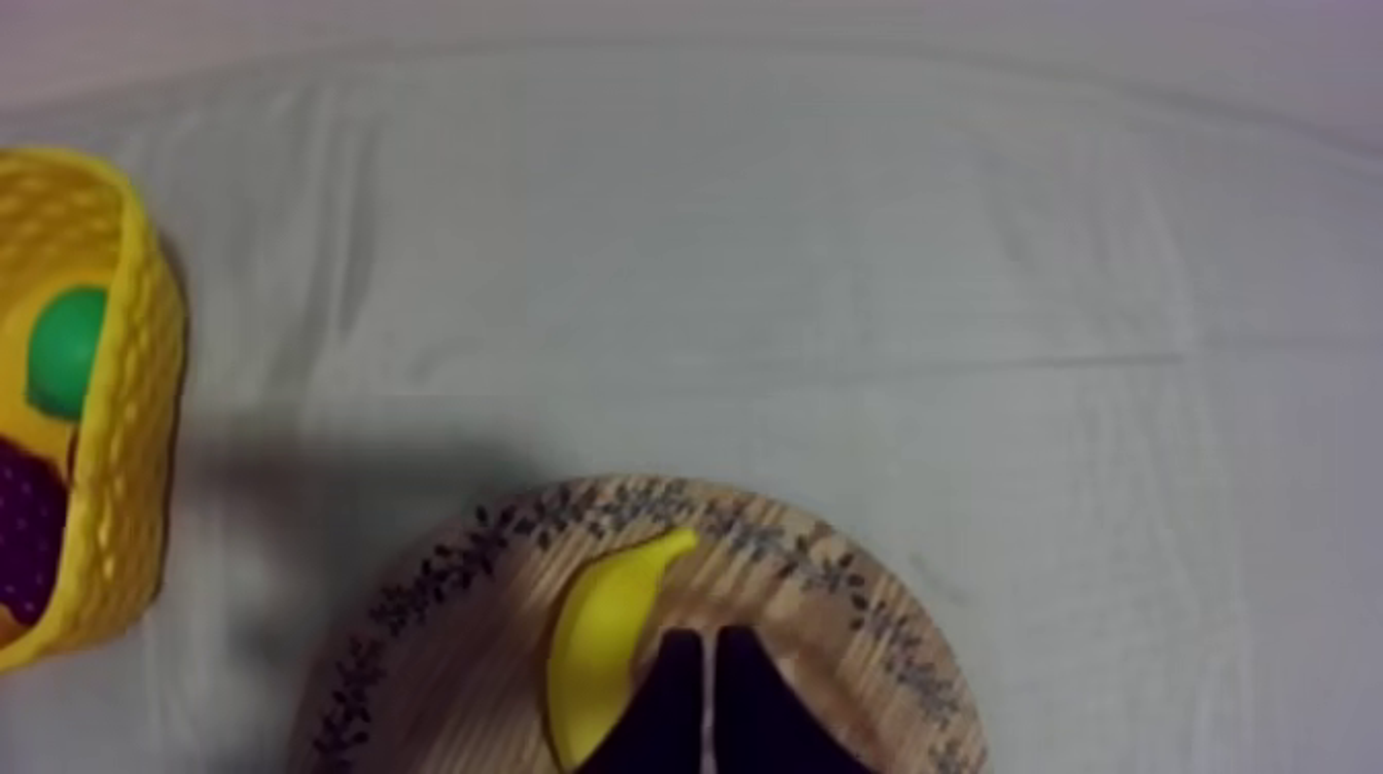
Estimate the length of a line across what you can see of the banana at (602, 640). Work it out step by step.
Real span ≈ 4.2 cm
Endpoints: (554, 619), (637, 655)
Span in the image = √((637 − 554)² + (655 − 619)²) = 90 px
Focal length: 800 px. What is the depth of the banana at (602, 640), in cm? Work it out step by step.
Depth = focal length × real span ÷ span in the image = 800 × 4.2 ÷ 90 = 37.3 cm
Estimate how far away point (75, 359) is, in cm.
30.0
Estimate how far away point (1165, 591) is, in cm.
41.0
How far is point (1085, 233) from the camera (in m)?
0.474
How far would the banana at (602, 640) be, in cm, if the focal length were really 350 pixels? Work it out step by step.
Depth = focal length × real span ÷ span in the image = 350 × 4.2 ÷ 90 = 16.3 cm
